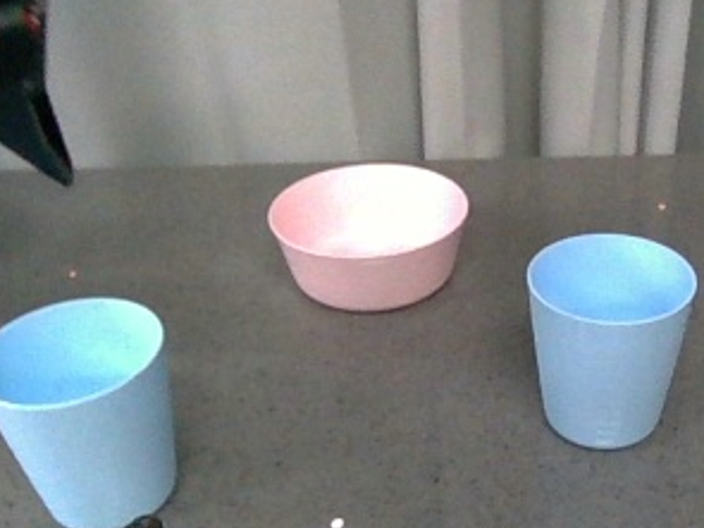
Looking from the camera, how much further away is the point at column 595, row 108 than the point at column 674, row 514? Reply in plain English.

The point at column 595, row 108 is farther by 0.30 metres.

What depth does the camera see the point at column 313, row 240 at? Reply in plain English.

It's about 0.62 metres away.

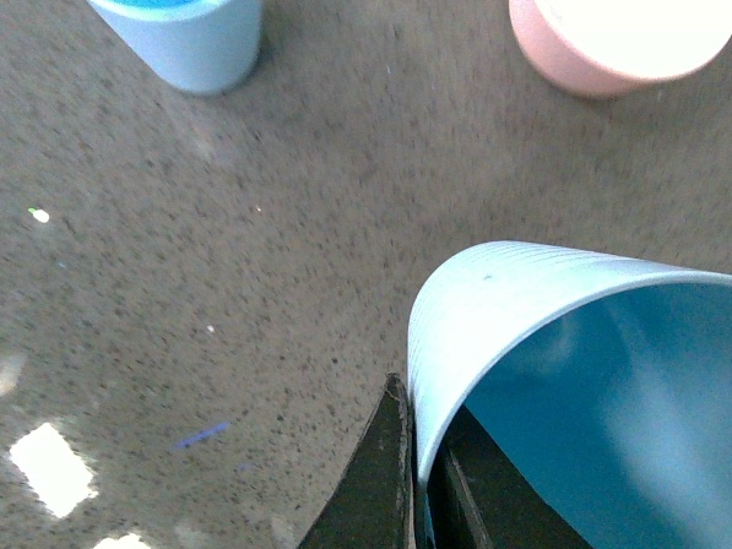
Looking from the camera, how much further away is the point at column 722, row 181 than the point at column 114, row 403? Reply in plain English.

The point at column 722, row 181 is farther by 0.06 metres.

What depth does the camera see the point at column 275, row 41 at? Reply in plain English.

It's about 0.25 metres away.

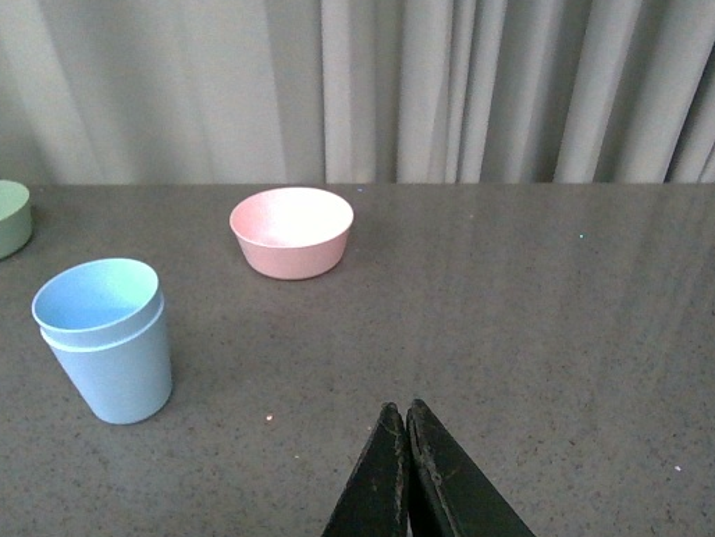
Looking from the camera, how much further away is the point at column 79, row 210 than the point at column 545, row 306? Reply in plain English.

The point at column 79, row 210 is farther by 0.15 metres.

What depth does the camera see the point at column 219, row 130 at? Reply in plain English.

It's about 0.69 metres away.

